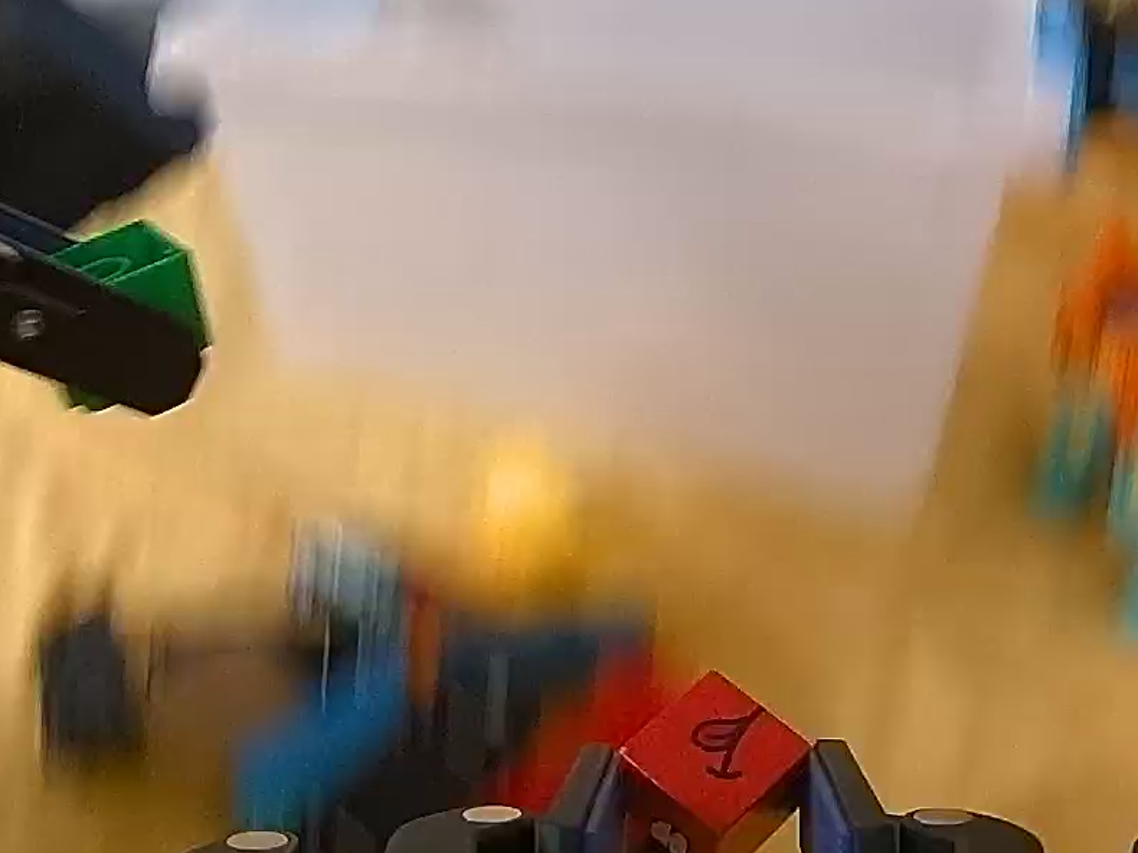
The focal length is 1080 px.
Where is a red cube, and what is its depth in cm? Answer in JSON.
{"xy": [719, 777], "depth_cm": 13.5}
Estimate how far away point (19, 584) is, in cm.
28.7
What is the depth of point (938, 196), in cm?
24.3
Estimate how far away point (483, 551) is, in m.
0.285
